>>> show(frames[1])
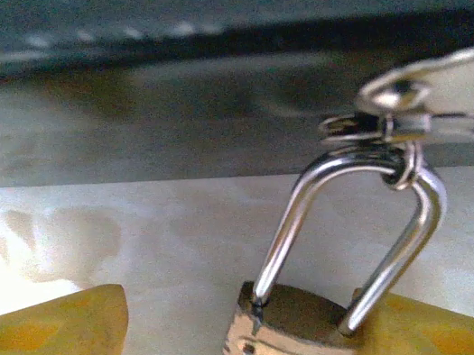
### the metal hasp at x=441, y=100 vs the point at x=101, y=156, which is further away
point at x=101, y=156

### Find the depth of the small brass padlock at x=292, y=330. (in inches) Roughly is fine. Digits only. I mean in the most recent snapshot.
3

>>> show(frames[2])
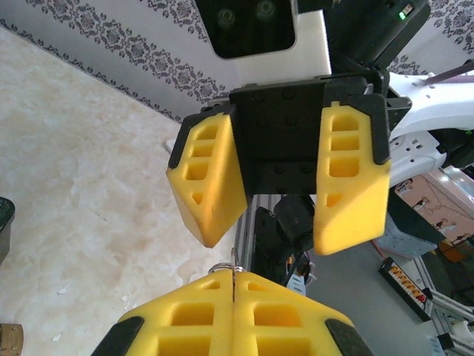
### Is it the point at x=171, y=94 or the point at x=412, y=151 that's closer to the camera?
point at x=412, y=151

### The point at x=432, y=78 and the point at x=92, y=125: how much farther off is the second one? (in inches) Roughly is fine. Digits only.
9

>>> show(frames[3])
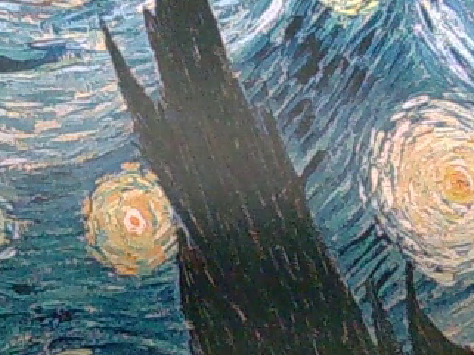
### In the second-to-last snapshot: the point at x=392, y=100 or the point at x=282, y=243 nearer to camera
point at x=392, y=100

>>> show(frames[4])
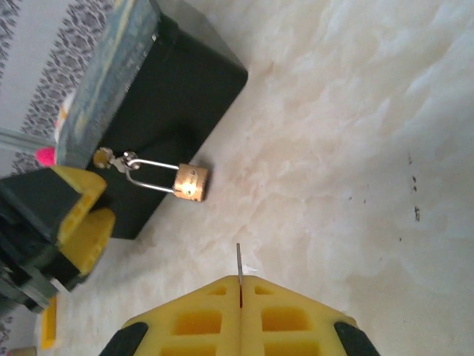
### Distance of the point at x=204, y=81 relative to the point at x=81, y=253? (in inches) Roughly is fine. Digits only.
7

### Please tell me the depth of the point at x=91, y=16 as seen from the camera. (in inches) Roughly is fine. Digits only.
21

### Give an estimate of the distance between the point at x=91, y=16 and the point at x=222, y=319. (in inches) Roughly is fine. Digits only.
25

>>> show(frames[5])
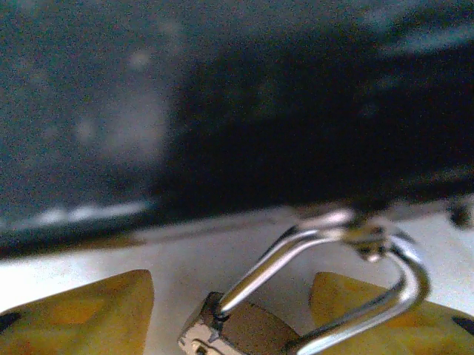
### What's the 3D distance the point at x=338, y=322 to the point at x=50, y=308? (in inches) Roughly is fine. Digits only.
3

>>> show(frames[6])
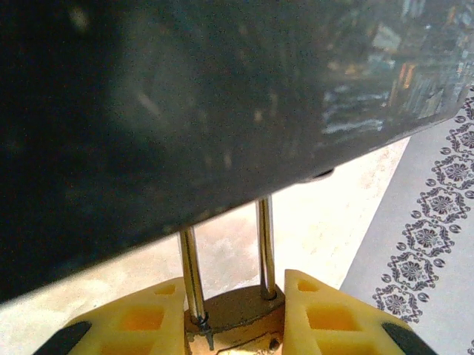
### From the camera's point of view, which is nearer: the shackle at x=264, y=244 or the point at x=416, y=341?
point at x=416, y=341

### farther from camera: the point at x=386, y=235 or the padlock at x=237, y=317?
point at x=386, y=235

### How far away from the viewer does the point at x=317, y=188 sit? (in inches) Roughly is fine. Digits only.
10

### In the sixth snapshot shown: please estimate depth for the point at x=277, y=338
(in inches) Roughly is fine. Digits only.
3

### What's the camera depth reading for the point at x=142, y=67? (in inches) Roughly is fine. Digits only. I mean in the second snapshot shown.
27

